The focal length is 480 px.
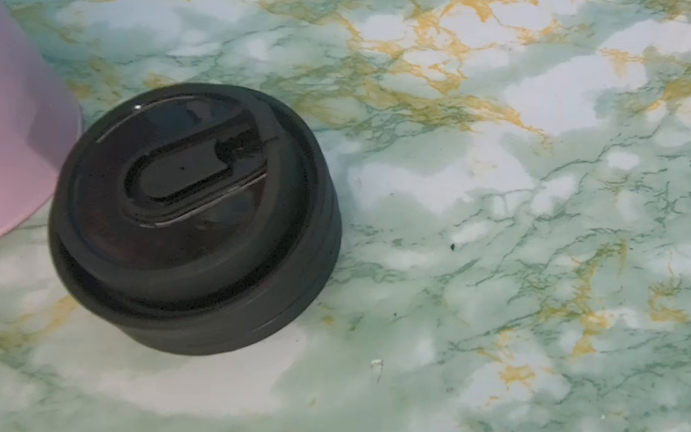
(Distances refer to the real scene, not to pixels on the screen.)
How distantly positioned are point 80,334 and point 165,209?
59 millimetres

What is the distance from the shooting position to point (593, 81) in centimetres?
25.0

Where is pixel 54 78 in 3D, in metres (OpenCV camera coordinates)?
(-0.110, -0.051, 0.229)

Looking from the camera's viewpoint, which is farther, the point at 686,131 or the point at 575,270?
the point at 686,131

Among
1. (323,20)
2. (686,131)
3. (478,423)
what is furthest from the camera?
(323,20)

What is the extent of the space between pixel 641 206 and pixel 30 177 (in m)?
0.255

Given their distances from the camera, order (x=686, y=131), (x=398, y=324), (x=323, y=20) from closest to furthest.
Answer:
1. (x=398, y=324)
2. (x=686, y=131)
3. (x=323, y=20)

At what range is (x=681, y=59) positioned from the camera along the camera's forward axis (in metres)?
0.259

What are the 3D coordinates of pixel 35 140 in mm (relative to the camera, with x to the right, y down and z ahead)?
(-108, -26, 214)

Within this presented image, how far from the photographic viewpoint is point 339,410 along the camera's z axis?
6.78 inches

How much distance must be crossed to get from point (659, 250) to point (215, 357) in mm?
189

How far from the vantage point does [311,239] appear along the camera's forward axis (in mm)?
173

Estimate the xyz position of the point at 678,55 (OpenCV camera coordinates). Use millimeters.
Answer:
(209, -96, 261)

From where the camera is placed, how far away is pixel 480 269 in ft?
0.636

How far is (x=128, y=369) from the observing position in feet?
0.615

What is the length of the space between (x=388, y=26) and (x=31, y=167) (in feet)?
0.568

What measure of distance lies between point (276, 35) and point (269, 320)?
155 mm

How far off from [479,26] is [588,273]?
0.158 m

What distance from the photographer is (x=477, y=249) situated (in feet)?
0.651

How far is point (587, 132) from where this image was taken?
0.230 meters

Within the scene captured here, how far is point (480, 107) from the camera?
0.241m

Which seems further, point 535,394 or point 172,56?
point 172,56
